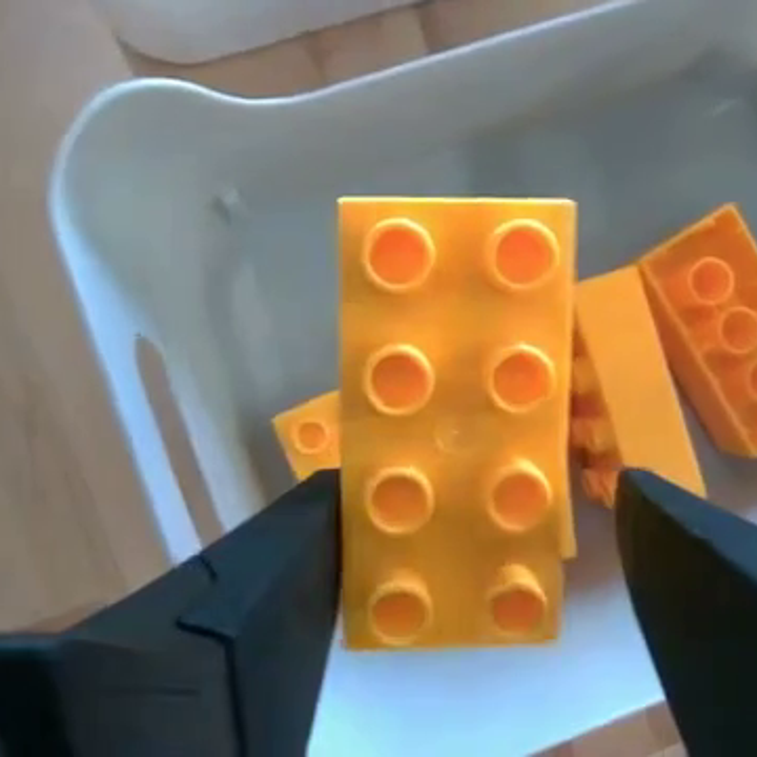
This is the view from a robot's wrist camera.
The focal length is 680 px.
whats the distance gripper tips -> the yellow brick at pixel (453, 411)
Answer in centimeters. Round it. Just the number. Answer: 2
